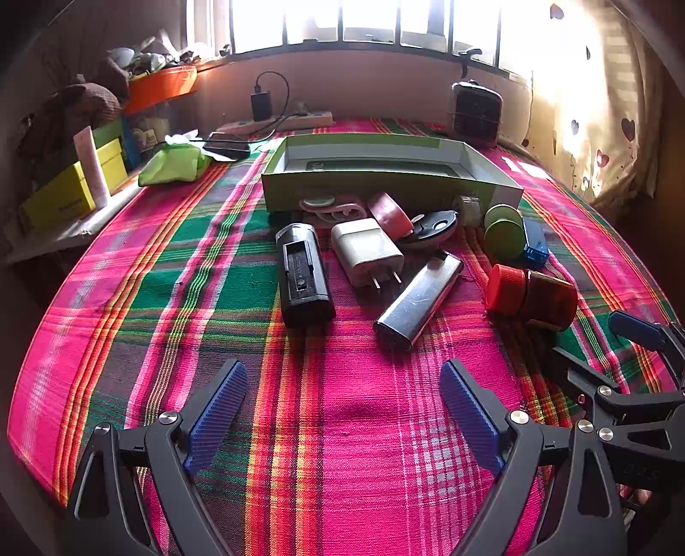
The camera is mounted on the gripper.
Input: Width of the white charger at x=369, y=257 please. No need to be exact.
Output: 3 centimeters.
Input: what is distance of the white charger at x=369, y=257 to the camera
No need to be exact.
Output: 14 centimeters.
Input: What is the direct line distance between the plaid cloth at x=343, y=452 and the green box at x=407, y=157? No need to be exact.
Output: 34 centimeters.
